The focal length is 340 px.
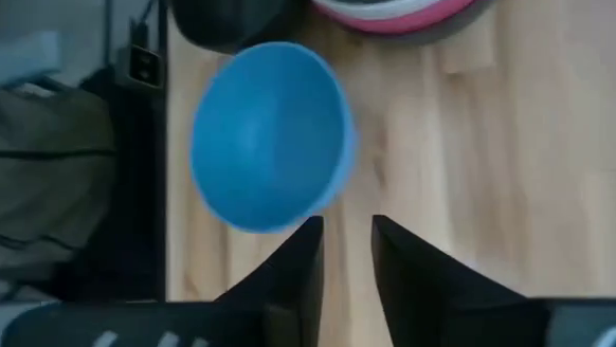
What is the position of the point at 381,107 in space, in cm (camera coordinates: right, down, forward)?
(6.5, -5.8, 29.8)

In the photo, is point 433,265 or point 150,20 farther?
point 150,20

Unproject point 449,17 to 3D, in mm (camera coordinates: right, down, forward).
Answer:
(92, -102, 218)

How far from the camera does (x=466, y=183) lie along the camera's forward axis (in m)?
0.26

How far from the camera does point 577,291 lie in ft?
0.72

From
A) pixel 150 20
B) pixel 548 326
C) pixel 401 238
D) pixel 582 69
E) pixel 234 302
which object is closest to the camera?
pixel 548 326

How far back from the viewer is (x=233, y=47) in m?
0.30

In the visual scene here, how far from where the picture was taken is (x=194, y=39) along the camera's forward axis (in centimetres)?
32.2

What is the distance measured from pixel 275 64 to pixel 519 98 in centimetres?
19.1

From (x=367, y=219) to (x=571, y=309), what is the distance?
0.864 ft

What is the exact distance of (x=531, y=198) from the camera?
23.6 cm

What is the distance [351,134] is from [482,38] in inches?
5.24

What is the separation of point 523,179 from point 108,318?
0.27 m

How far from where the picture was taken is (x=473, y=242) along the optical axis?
25.2cm

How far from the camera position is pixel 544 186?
0.23 m

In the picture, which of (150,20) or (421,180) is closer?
(421,180)

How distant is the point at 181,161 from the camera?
0.41 m

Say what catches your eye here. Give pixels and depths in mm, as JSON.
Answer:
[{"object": "blue bowl", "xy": [270, 139], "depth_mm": 339}]
